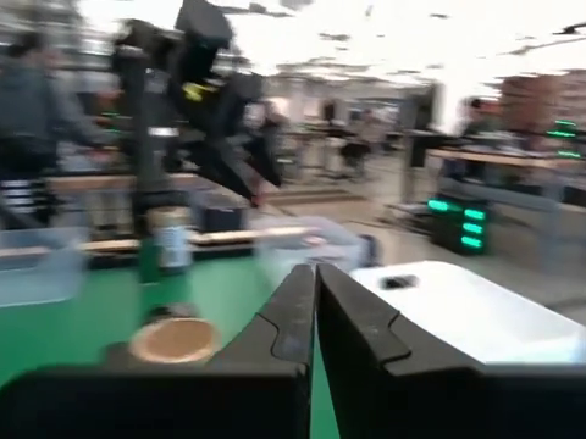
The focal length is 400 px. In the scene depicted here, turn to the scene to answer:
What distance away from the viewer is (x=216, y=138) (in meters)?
0.448

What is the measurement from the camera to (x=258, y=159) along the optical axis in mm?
515

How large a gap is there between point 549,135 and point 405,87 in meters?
1.648

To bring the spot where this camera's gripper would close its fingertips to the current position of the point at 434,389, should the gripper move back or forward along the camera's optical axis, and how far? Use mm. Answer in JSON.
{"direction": "back", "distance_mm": 63}

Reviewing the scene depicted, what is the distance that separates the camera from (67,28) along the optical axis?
2.927m

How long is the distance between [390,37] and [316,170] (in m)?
1.717

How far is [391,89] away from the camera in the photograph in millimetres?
4649

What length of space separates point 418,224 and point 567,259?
48.81 inches

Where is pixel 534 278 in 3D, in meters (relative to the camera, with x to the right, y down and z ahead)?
(1.743, 0.430, 2.977)

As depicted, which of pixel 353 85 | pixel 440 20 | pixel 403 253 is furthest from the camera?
pixel 353 85

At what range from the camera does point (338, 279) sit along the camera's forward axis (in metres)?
0.095

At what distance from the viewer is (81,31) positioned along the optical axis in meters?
2.965

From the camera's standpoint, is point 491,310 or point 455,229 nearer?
point 491,310

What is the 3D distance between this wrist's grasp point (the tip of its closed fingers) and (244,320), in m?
0.440

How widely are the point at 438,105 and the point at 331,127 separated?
1.224 m

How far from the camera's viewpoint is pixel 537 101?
11.365ft

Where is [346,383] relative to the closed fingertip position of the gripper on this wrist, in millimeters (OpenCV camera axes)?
(7, 14, -32)

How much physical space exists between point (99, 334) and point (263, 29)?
15.437 ft

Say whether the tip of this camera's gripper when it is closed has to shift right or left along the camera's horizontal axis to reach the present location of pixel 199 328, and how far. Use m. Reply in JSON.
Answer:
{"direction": "left", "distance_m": 0.075}

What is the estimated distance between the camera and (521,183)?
131.26 inches

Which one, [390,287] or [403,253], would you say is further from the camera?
[403,253]

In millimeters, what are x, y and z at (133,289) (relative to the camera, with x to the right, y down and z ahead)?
(-257, 113, 624)

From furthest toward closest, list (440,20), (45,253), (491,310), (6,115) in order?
(440,20) > (6,115) > (45,253) > (491,310)

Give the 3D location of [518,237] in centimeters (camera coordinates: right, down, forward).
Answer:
(212.5, 16.8, 388.1)

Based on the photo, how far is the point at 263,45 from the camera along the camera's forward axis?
15.130 feet

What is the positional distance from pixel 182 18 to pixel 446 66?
4579mm
